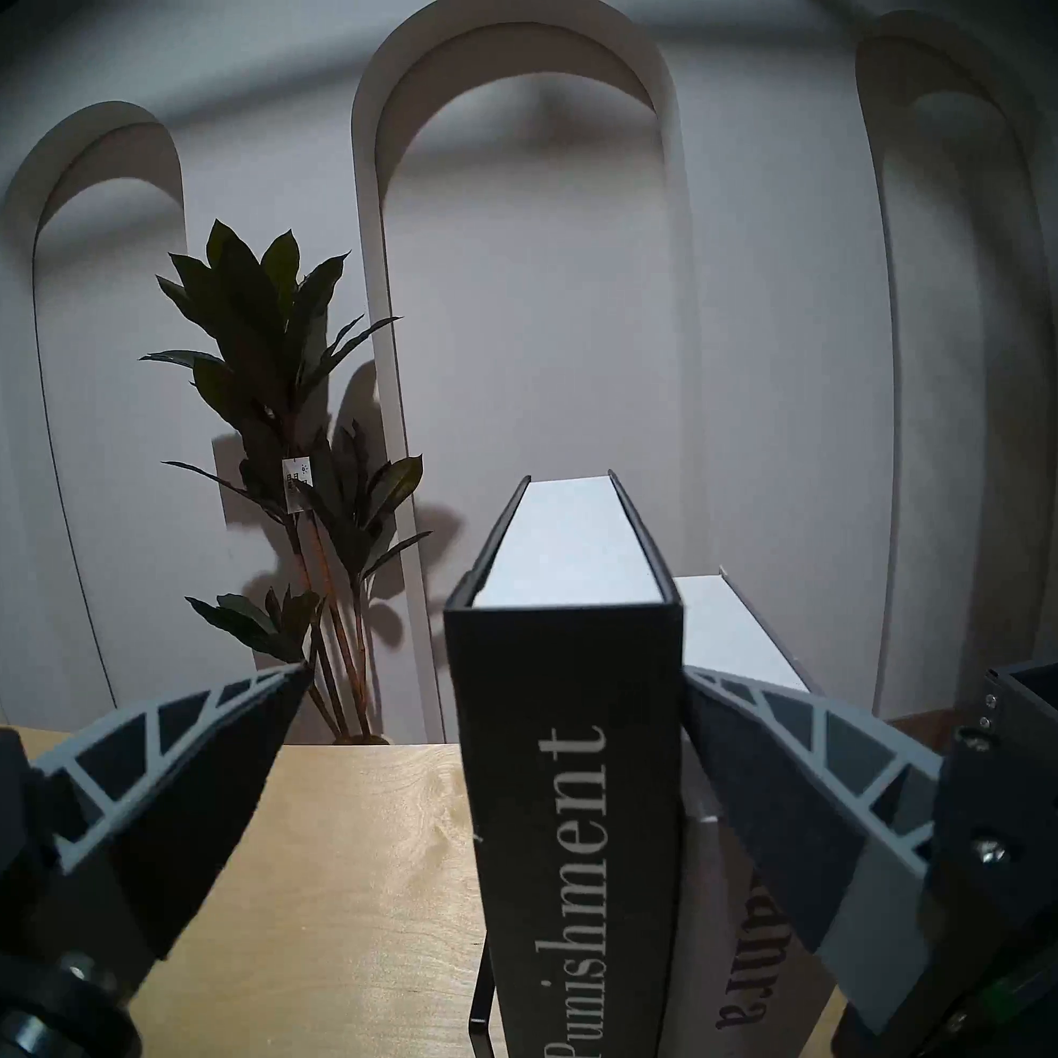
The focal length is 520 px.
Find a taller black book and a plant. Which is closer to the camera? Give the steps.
Taller black book: at (564, 615), depth ~ 8.3 cm
Plant: at (261, 314), depth ~ 100.1 cm
Compare the depths: 8.3 < 100.1
Answer: taller black book
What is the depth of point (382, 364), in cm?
134.2
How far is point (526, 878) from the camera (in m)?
0.098
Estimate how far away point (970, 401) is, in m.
1.319
